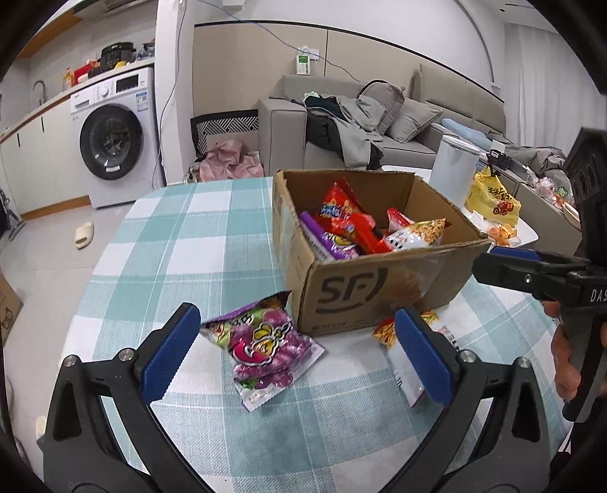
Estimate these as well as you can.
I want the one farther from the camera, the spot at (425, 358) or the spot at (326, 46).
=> Measured from the camera, the farther of the spot at (425, 358) and the spot at (326, 46) is the spot at (326, 46).
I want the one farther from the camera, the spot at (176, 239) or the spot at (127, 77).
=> Measured from the camera, the farther of the spot at (176, 239) and the spot at (127, 77) is the spot at (127, 77).
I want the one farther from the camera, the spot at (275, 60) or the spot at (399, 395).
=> Measured from the camera, the farther of the spot at (275, 60) and the spot at (399, 395) is the spot at (275, 60).
